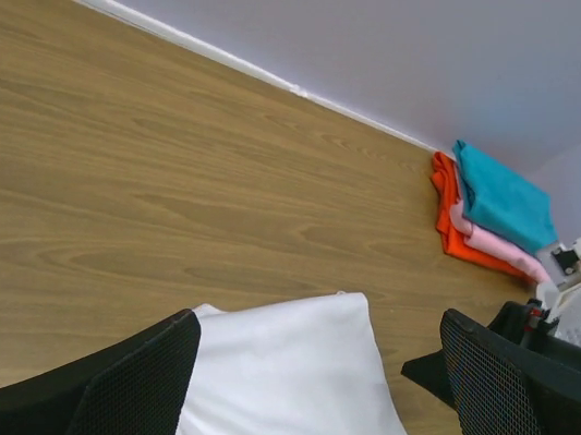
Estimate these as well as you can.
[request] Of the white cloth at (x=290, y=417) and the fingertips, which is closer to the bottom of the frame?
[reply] the white cloth at (x=290, y=417)
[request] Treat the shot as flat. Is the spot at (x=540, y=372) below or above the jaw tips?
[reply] below
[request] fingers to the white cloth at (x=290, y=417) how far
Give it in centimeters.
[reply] 26.4
